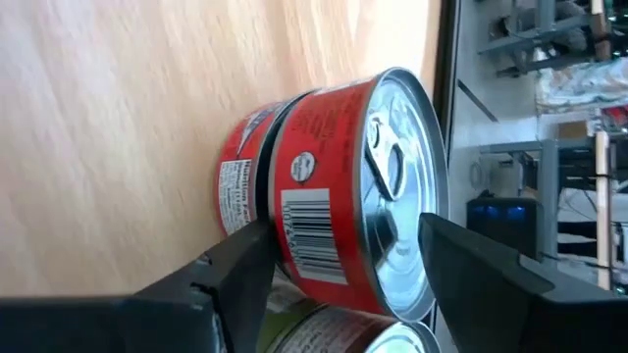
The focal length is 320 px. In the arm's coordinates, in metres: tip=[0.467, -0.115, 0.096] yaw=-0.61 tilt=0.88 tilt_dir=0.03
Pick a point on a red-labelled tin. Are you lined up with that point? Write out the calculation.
Red-labelled tin: pixel (358, 166)
Spot straight below the gripper: (340, 229)
Offset right in the picture ≈ -0.015 m, after correcting for the viewing angle (in raw pixels, the point is right of the landing spot)
Offset up in the picture ≈ 0.019 m
Picture right, in the arm's axes = (cos(yaw), sin(yaw)) = (cos(-0.61), sin(-0.61)) = (0.820, -0.573)
Picture up, in the arm's axes = (-sin(yaw), cos(yaw)) = (0.573, 0.820)
Move = offset right × picture right + offset up × picture up = -0.015 × (0.820, -0.573) + 0.019 × (0.573, 0.820) = (-0.001, 0.024) m
Target = tip + move = (0.467, -0.115) + (-0.001, 0.024) = (0.466, -0.091) m
Distance to move = √((-0.001)² + 0.024²) = 0.024 m
Lined up (within 0.02 m)? 0.024 ≥ 0.02, so no
